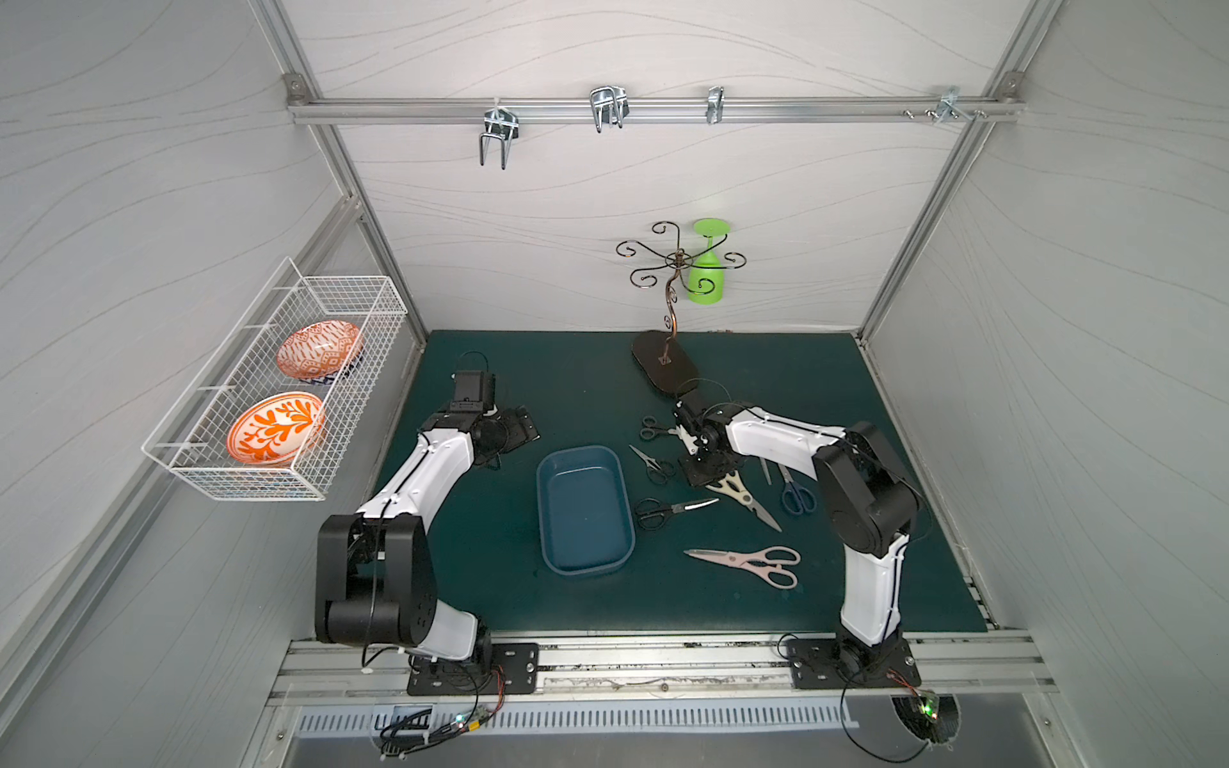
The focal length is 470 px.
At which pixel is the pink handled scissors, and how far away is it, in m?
(779, 573), 0.846 m
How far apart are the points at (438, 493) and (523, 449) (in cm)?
28.6
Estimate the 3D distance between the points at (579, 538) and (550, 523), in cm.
6.4
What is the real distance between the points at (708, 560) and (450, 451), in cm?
52.1
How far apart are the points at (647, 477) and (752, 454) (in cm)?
33.0
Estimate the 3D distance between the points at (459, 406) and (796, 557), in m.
0.66
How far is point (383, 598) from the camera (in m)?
0.45
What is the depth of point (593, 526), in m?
0.90
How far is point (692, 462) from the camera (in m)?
0.89
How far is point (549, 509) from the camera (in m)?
0.92
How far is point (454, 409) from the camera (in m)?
0.70
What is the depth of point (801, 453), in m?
0.59
